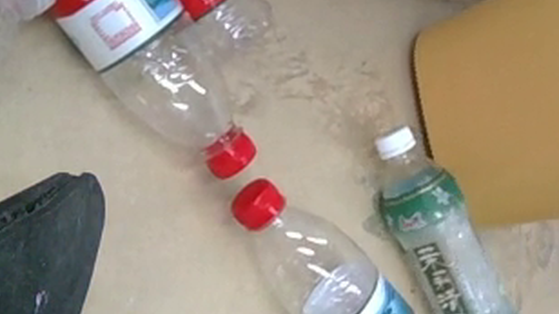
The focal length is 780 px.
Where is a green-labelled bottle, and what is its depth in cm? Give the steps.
Location: (431, 229)
Endpoints: (415, 276), (480, 243)
Apparent span = √((480 - 415)² + (276 - 243)²) = 73 px
Physical span ≈ 6.0 cm
Depth = focal length · physical span / apparent span = 780 · 6.0 / 73 = 64.1 cm
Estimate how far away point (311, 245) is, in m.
0.503
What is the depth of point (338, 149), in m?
0.628
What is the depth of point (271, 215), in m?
0.494
